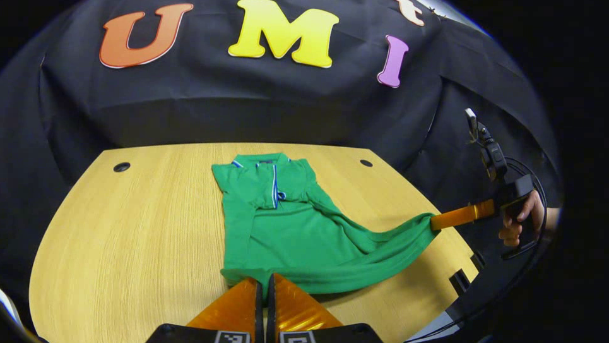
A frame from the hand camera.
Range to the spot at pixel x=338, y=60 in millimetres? 583
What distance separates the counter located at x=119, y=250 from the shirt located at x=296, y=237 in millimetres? 290
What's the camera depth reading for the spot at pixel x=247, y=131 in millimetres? 623
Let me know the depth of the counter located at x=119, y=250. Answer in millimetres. 182
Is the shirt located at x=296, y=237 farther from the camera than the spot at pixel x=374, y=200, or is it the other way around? spot at pixel x=374, y=200
